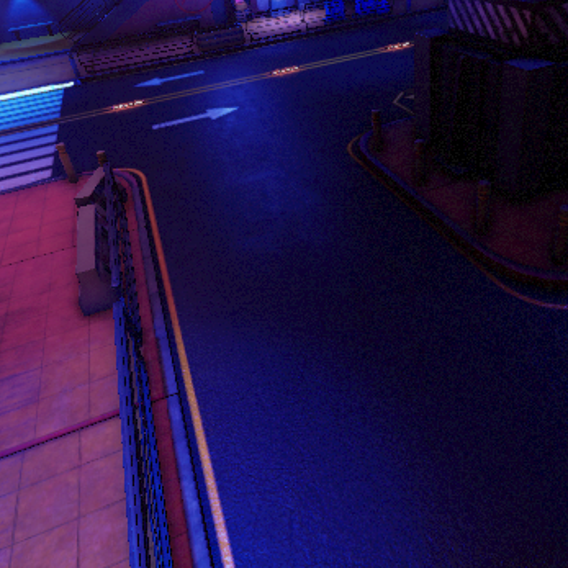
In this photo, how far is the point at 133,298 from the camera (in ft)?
31.2

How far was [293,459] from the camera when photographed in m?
6.86

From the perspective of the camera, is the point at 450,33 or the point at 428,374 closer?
the point at 428,374

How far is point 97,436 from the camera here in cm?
743

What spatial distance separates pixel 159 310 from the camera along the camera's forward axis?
9280 millimetres

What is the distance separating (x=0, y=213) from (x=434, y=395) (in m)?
11.2

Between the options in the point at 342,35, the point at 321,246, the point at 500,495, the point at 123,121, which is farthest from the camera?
the point at 342,35

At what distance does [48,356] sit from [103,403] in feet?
5.37

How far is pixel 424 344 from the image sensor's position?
26.0 feet

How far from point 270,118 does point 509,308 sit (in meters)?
10.7

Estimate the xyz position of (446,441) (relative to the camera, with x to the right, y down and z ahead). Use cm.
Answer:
(204, 192, 666)

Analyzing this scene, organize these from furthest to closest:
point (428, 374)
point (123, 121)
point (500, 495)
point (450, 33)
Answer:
1. point (123, 121)
2. point (450, 33)
3. point (428, 374)
4. point (500, 495)

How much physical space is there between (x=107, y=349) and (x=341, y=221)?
5125mm

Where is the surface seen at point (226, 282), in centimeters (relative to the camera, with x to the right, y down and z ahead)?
(-103, -8, 992)

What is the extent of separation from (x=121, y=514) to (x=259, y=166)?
30.4 ft

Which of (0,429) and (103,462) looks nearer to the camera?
(103,462)

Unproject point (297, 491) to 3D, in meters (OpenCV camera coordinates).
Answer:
(0.19, 2.40, 6.52)

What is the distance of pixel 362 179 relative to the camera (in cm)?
1228

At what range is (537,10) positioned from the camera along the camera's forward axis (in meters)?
8.56

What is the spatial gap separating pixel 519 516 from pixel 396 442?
5.12 ft

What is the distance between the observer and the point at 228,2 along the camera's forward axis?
28499mm

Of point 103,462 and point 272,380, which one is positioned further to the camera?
point 272,380

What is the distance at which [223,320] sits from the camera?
912cm
